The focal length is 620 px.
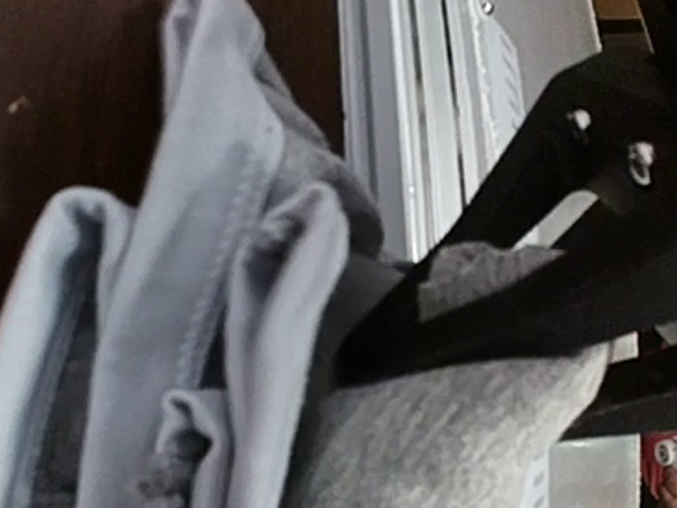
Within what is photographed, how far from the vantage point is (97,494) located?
0.209ft

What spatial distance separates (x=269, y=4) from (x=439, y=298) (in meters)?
0.08

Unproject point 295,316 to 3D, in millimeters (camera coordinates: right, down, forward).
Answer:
(-5, 7, 72)

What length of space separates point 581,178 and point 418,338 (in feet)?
0.17

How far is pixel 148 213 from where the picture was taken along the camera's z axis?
74mm

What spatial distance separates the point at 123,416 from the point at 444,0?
211mm

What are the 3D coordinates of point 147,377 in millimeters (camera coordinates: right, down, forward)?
(-23, 14, 71)

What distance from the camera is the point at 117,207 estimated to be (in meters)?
0.07

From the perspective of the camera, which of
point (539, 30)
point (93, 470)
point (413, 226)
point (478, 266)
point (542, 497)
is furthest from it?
point (539, 30)

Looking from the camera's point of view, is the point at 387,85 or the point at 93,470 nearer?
the point at 93,470

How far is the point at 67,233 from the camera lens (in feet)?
0.23

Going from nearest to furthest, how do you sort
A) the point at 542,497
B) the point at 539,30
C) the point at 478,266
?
the point at 478,266 → the point at 542,497 → the point at 539,30

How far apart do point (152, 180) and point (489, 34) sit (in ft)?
0.73

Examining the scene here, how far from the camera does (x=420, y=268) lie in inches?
3.73

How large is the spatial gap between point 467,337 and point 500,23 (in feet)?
0.80

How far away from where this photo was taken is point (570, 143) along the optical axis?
113 millimetres

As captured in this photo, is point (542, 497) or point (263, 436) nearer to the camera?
point (263, 436)

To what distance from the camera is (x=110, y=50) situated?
92 millimetres

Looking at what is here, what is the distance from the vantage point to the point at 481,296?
8.8 centimetres

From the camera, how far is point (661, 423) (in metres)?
0.10

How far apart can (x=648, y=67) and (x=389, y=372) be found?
0.07 meters

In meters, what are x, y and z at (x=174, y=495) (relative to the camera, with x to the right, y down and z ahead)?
(-0.019, 0.027, 0.065)

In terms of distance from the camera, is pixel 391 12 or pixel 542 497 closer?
pixel 391 12
